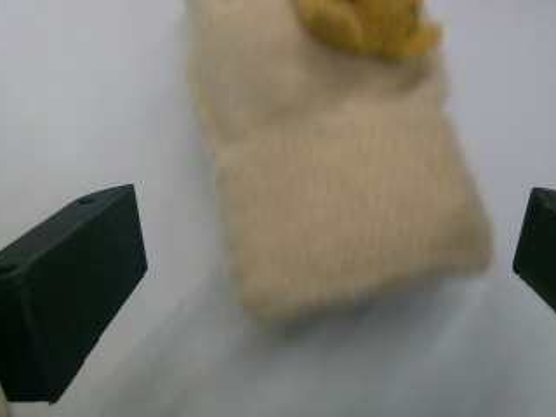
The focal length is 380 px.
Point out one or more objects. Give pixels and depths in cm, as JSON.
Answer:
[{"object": "knit cuff", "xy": [346, 200], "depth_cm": 10.3}]

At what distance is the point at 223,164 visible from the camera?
114 mm

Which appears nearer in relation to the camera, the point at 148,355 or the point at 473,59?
the point at 148,355

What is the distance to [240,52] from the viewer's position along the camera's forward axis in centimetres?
12.3

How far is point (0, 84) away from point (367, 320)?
0.180 m

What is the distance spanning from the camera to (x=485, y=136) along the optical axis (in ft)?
0.505

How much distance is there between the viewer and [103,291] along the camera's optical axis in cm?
7.2

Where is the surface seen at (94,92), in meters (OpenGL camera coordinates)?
(-0.078, 0.049, -0.167)

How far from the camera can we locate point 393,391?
0.121 m

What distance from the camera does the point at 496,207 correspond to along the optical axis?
14.2 centimetres

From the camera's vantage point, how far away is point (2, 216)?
14.8cm

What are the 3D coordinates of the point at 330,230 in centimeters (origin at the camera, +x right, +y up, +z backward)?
(1.4, -0.6, -10.1)

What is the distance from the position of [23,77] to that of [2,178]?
1.89 inches

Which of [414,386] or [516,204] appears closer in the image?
[414,386]

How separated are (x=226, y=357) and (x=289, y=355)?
21mm

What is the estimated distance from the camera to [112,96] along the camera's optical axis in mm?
166

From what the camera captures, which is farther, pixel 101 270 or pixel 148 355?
pixel 148 355
